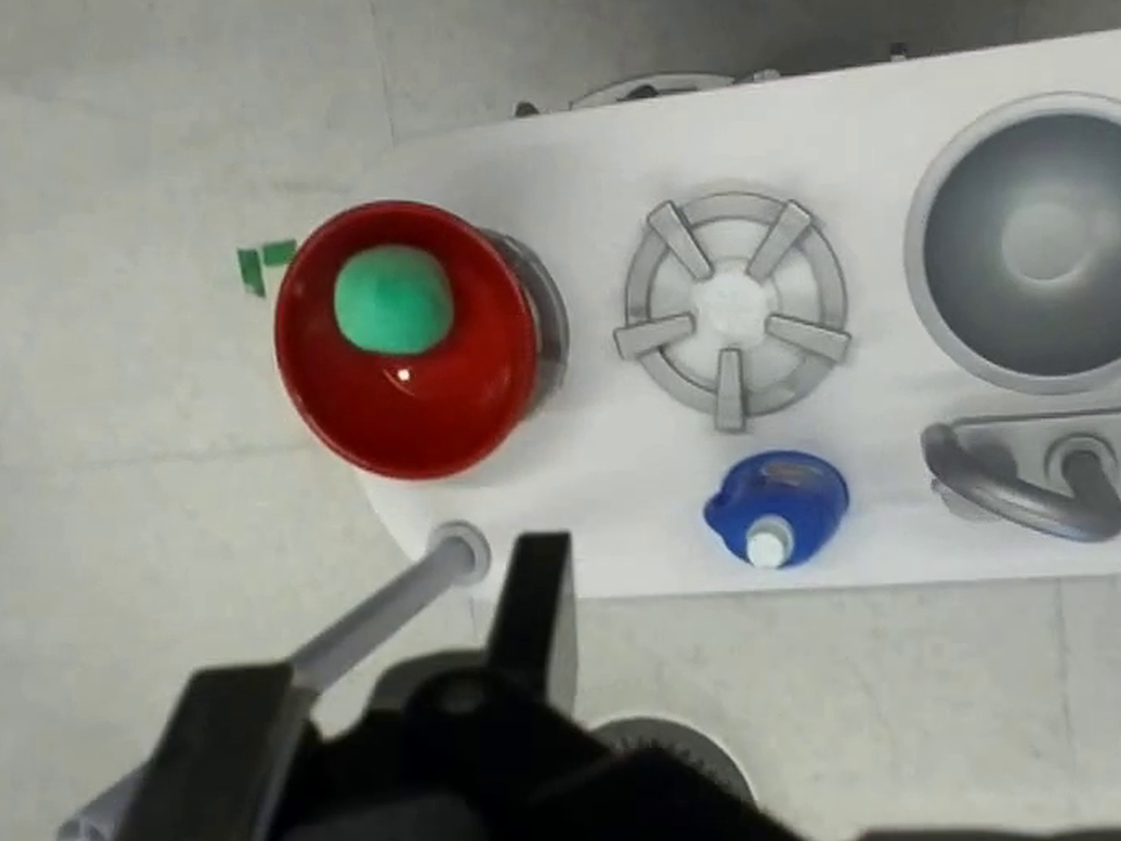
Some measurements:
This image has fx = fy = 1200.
Planning a pinch grasp on the green ball seen at [395, 311]: how wide is it?
=> approx. 65 mm
hey which is further back, the red bowl seen at [416, 412] or the blue bottle seen at [779, 502]
=> the red bowl
What is the direct line distance between the blue bottle seen at [779, 502] and the red bowl seen at [416, 412]?
=> approx. 249 mm
